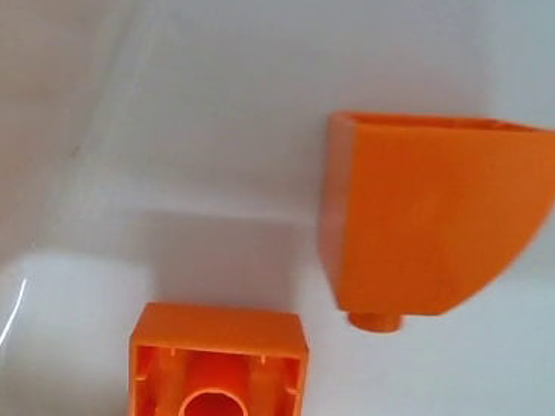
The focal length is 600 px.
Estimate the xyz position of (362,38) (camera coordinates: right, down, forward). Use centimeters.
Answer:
(1.5, -3.1, 11.5)

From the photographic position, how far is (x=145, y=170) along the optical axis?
11.8 cm

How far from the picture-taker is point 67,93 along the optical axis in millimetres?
110

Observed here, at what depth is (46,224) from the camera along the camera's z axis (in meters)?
0.116

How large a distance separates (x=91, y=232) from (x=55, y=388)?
3.7cm

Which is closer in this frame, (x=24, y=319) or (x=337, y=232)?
(x=337, y=232)

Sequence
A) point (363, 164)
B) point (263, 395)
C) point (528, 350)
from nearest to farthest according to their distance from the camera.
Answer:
point (363, 164) < point (263, 395) < point (528, 350)

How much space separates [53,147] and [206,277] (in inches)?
1.58

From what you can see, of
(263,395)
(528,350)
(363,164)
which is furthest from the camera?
(528,350)

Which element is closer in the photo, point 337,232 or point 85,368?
point 337,232

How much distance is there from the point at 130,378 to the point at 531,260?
3.26 inches

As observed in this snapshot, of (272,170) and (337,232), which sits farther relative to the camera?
(272,170)

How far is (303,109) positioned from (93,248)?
0.051m

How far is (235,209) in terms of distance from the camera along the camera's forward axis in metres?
0.120

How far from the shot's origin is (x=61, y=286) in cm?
12.0

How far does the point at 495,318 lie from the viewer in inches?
5.02

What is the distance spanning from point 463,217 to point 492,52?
0.043 metres

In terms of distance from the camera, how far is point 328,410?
13.0 centimetres

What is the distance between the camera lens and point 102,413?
0.416ft

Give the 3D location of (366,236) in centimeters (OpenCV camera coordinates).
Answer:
(1.3, 0.4, 9.0)

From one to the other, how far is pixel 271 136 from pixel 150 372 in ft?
0.166

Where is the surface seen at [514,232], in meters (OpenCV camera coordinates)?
(0.034, 0.004, 0.090)

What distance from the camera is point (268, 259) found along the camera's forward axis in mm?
122
